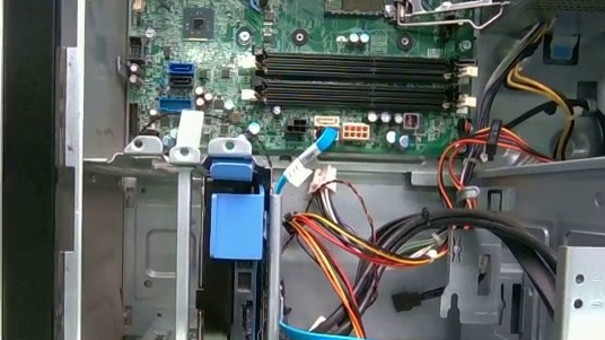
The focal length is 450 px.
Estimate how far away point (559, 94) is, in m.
0.272
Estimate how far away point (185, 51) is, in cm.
31.7
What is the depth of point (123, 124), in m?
0.316
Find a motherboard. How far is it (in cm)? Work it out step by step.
Position in the image: (270, 34)
Edges: (129, 46), (473, 46)
Size in the image = 473 - 129 = 344 px
True size ≈ 24.6 cm
Depth = focal length × true size / size in the image = 450 × 24.6 / 344 = 32.2 cm
